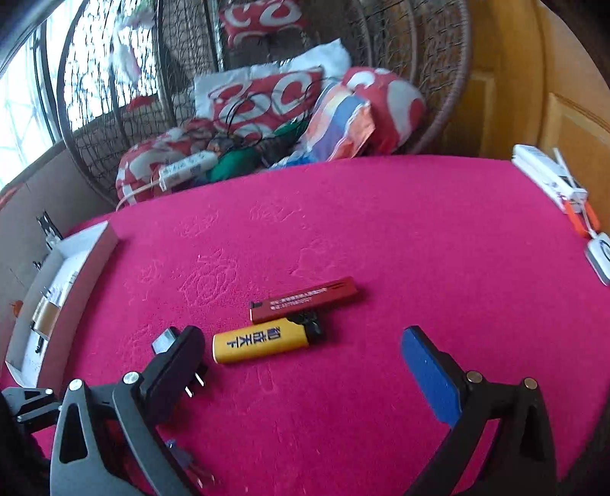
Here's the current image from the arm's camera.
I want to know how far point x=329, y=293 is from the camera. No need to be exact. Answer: 17 centimeters.
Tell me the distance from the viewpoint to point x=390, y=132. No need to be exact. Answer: 29 centimeters.
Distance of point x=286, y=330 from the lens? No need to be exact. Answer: 15 centimeters.
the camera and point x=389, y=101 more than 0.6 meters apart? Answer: No.
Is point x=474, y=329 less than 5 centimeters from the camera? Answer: No.
